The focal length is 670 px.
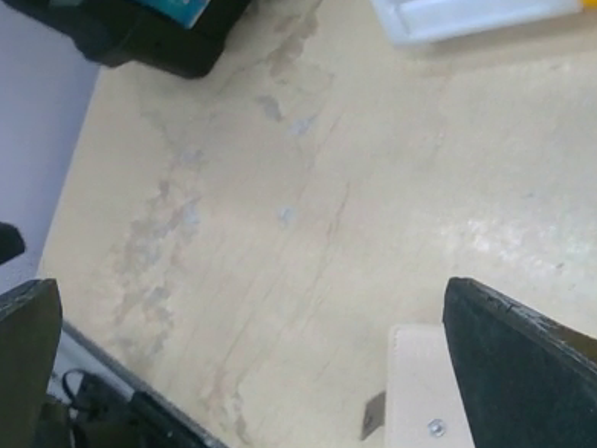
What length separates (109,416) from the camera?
0.588m

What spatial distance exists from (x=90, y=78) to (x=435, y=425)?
21.67 inches

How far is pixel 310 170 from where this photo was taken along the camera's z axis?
0.503 m

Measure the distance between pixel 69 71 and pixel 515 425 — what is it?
0.714 m

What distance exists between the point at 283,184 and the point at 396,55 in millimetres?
129

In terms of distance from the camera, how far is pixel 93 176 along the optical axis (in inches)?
27.53

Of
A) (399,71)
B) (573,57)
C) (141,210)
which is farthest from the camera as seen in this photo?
(141,210)

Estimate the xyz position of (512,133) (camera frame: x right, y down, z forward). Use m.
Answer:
(0.128, -0.055, 0.405)

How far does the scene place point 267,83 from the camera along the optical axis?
0.550 metres

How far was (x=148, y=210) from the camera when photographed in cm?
62.5

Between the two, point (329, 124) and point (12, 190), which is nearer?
point (329, 124)

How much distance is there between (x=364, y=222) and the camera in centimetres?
46.2

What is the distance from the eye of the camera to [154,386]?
0.574m

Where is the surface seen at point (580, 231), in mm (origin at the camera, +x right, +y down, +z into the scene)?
(153, 4, 370)

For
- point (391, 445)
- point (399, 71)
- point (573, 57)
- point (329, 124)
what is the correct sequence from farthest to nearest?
1. point (329, 124)
2. point (399, 71)
3. point (391, 445)
4. point (573, 57)

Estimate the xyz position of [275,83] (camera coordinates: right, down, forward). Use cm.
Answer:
(-2.0, -11.7, 54.5)

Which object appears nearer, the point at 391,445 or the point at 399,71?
the point at 391,445

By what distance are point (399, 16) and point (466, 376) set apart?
1.079 ft

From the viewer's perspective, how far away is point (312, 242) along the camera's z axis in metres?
0.489

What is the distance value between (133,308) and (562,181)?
0.393 m

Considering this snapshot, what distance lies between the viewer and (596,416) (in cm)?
8.6

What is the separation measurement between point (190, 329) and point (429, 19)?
31.2 cm
